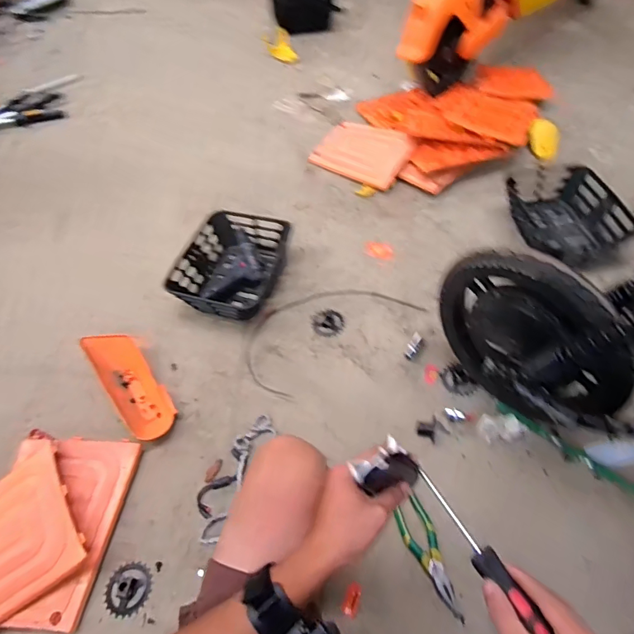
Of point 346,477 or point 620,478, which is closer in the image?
point 346,477

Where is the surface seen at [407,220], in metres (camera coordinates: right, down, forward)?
(0.283, -0.302, 1.351)

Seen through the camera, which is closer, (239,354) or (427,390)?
(427,390)

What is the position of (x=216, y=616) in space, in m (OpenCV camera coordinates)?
(-0.091, 0.272, 0.420)

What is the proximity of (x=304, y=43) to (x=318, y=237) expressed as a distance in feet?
4.689

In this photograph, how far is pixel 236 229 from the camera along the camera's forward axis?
4.282ft

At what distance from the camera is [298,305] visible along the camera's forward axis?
1230 mm

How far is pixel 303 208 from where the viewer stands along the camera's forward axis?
4.870ft

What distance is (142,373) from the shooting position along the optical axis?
1115mm

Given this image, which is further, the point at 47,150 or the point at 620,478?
the point at 47,150

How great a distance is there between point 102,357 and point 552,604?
106.8 centimetres

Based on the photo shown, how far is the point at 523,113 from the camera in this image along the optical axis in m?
1.475

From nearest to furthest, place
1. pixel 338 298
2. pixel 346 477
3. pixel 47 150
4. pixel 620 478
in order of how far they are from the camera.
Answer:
pixel 346 477 < pixel 620 478 < pixel 338 298 < pixel 47 150

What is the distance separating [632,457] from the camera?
95.0 cm

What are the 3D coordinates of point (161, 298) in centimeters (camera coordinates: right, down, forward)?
(-43.5, -5.5, 125.7)

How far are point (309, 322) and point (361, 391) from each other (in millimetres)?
245

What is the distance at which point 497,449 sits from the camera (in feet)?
3.085

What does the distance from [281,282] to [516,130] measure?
3.103 ft

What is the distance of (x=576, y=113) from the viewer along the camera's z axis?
68.49 inches

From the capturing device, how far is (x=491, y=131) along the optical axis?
4.729 feet

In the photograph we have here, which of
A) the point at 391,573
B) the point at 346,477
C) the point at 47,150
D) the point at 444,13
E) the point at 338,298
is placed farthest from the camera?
the point at 47,150

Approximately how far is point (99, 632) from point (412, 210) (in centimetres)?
125.5

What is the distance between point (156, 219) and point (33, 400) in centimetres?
65.0
